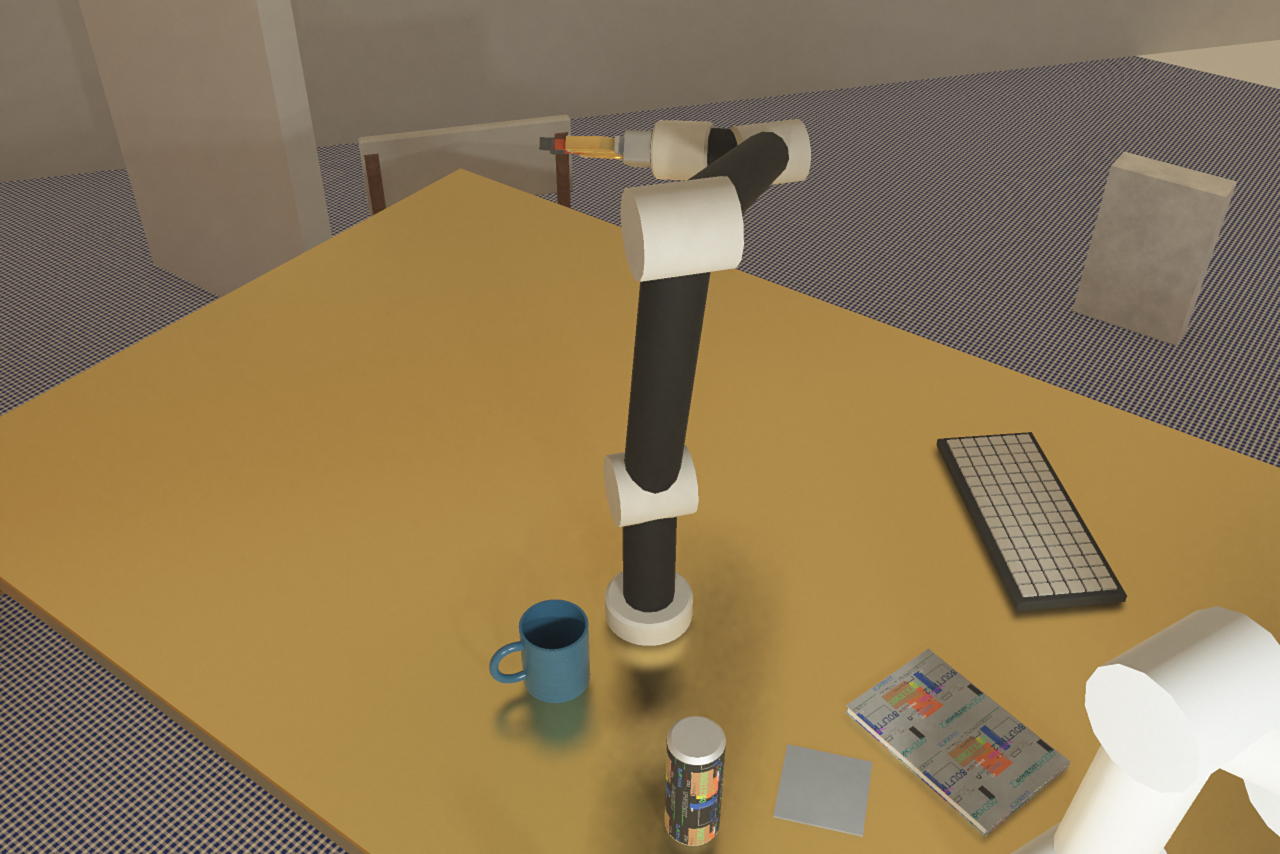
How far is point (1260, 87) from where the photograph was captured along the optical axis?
15.347ft

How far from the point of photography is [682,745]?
1081mm

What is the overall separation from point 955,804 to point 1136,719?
1.403ft

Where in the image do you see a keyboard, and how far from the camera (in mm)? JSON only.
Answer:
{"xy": [1029, 523], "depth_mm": 1479}

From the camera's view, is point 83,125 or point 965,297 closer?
point 965,297

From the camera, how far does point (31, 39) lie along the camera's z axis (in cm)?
379.9

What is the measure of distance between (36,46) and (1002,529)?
11.677 ft

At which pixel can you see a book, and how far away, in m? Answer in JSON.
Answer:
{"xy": [957, 740], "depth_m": 1.236}

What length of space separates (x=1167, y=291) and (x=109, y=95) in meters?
2.89

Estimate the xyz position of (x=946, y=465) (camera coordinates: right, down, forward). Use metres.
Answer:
(0.400, 0.050, 1.586)

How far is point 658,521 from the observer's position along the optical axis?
1255mm

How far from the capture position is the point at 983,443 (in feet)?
5.25

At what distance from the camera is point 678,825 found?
3.725 ft

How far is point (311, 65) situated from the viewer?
13.372 feet

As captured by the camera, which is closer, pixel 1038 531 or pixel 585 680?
pixel 585 680

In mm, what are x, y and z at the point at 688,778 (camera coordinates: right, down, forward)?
(43, 313, 1085)

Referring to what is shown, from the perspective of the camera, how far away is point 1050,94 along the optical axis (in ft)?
15.16

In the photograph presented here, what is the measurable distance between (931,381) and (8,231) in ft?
10.46
